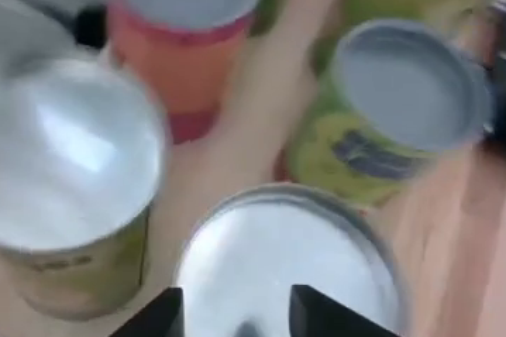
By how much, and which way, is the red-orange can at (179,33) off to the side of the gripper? Approximately 19 millimeters to the left.
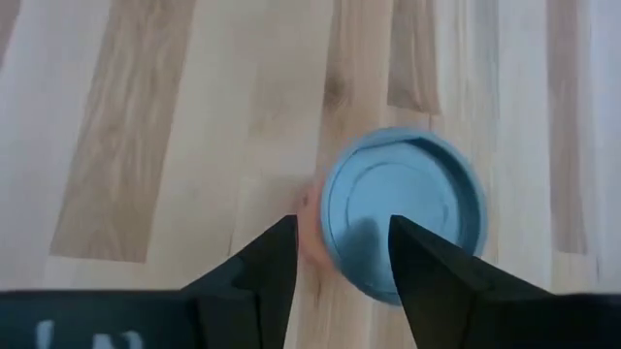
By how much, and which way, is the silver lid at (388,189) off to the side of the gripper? Approximately 22 millimeters to the right.
